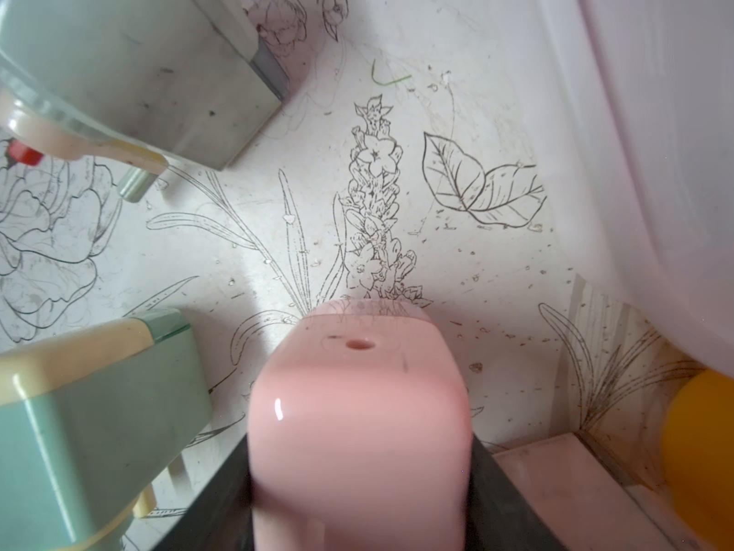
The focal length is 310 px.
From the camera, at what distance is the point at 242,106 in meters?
0.13

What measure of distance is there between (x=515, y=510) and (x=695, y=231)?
0.16 meters

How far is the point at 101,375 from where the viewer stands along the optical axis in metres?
0.11

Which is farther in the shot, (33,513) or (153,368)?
(153,368)

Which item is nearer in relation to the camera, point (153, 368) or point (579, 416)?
point (153, 368)

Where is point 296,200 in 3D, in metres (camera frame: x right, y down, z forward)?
(-0.038, -0.037, 0.163)

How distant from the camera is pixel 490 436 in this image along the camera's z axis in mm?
165

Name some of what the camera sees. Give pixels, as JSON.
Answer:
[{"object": "pink sharpener", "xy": [359, 405]}]

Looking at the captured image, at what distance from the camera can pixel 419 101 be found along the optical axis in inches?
6.02

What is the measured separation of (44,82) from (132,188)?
0.229 feet

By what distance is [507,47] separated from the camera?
147 mm

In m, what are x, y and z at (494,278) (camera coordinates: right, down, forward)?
(0.064, 0.001, 0.157)

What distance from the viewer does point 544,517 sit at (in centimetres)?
12.9

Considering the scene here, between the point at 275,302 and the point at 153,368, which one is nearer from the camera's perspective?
the point at 153,368

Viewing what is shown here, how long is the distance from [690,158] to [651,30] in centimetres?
5.6

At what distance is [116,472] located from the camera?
0.11 m

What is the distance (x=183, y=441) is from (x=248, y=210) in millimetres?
113

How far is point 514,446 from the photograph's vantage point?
0.541 ft
